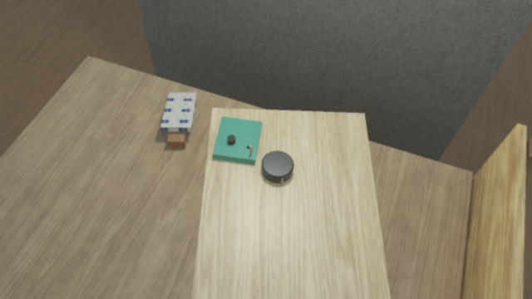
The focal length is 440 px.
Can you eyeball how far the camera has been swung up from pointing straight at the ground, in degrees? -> 34°
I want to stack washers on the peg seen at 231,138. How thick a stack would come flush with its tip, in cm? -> 1.7 cm
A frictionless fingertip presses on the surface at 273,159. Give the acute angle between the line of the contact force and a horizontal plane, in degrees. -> 90°
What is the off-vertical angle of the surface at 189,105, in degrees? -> 75°
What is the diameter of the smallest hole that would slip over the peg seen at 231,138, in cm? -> 2.3 cm
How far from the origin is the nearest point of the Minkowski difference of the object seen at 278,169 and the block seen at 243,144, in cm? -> 1.8 cm
